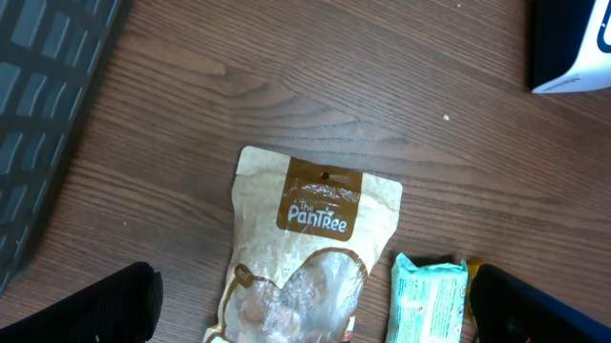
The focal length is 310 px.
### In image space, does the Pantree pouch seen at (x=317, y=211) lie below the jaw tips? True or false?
False

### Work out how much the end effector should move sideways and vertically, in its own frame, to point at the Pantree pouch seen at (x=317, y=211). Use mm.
10 to the right / 77 down

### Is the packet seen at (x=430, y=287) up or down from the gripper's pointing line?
down

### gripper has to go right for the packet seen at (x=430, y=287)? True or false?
True

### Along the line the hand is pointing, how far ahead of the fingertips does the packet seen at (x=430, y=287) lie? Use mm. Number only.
142

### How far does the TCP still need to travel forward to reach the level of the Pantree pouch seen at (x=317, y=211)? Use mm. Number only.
157

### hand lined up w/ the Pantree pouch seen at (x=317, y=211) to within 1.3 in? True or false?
False

